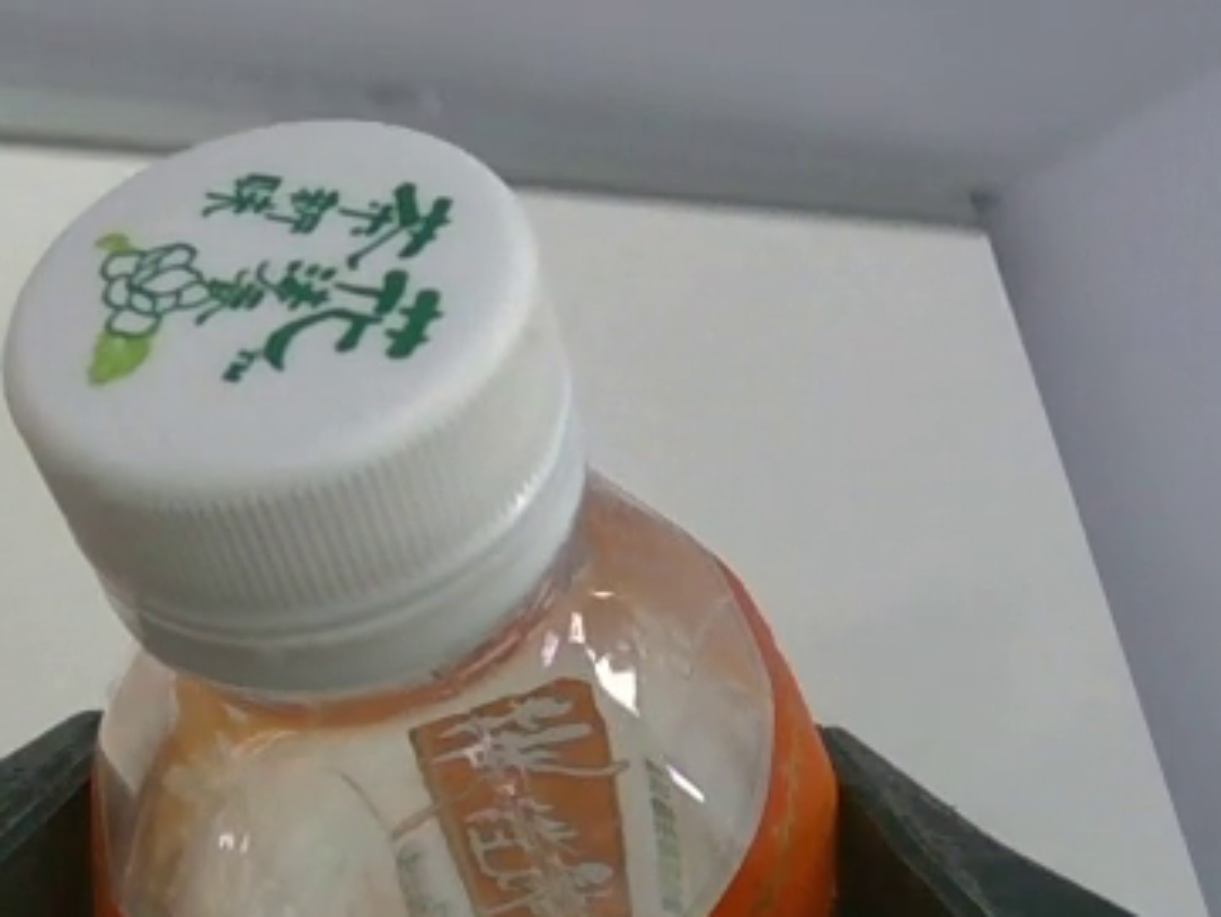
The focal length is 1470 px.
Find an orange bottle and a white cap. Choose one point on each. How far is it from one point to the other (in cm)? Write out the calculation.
Orange bottle: at (465, 807), depth ~ 10.6 cm
White cap: at (285, 367), depth ~ 8.9 cm
Gap in the image plane ~ 3.1 cm
Depth gap = 10.6 - 8.9 = 1.7 cm
Straight-line distance = sqrt(gap in the image plane**2 + depth gap**2) = sqrt(3.1**2 + 1.7**2) = 3.5 cm
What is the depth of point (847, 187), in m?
0.847
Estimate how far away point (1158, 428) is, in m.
0.871
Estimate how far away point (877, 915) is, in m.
0.109
